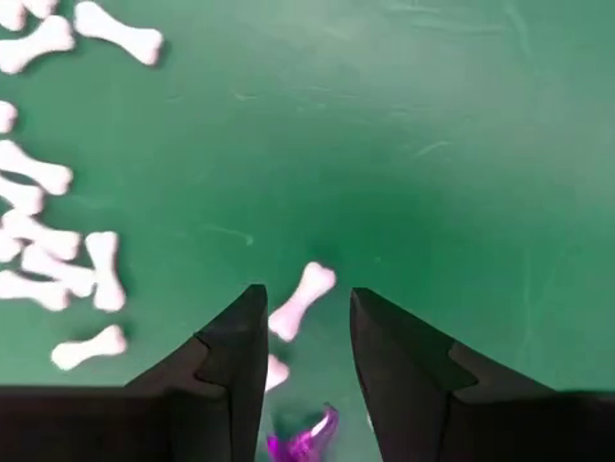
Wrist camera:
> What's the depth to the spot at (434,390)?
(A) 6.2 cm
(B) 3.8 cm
(A) 6.2 cm
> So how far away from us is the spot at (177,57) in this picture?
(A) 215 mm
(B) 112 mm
(B) 112 mm
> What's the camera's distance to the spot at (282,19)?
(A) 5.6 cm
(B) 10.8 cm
(B) 10.8 cm
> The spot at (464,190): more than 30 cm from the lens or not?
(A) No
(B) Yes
(A) No
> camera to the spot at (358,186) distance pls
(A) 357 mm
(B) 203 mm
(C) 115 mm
(C) 115 mm
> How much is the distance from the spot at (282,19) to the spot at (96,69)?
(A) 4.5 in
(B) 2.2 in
(B) 2.2 in
